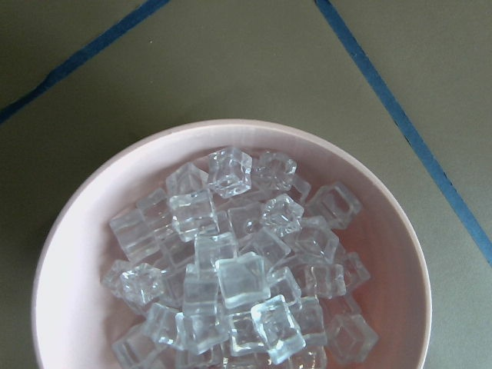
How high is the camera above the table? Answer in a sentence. The camera is at 27.3 centimetres.
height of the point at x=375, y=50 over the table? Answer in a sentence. It's 0.0 centimetres up.
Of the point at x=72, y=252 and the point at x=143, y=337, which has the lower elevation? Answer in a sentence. The point at x=143, y=337 is lower.
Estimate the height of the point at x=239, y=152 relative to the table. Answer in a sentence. Its height is 5.7 centimetres.
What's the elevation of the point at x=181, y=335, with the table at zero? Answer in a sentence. Its height is 6.3 centimetres.
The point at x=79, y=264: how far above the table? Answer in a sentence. Its height is 6.7 centimetres.
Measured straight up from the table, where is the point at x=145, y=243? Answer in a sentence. It's 5.3 centimetres up.
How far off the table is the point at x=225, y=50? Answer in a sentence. It's 0.0 centimetres up.
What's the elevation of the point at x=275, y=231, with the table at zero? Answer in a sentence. Its height is 5.9 centimetres.
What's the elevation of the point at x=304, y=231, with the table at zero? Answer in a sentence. It's 5.8 centimetres up.
